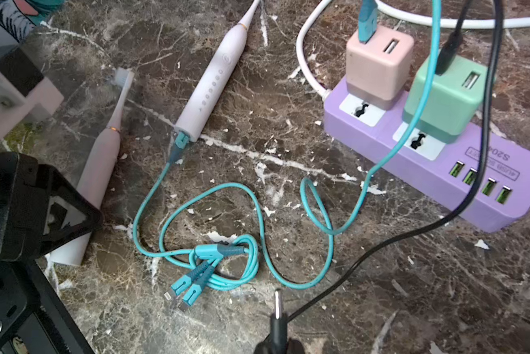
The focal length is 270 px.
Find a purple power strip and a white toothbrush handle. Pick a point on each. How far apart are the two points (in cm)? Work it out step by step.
Purple power strip: at (517, 169), depth ≈ 18.1 cm
White toothbrush handle: at (204, 98), depth ≈ 27.0 cm
Gap in the image plane ≈ 24.4 cm
Depth gap = 27.0 - 18.1 = 8.9 cm
Total distance = sqrt(gap in the image plane^2 + depth gap^2) = sqrt(24.4^2 + 8.9^2) = 26.0 cm
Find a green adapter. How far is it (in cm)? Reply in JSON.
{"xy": [455, 100], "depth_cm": 16.3}
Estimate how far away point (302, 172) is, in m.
0.245
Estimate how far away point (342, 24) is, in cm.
29.4
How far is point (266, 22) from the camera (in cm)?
31.8
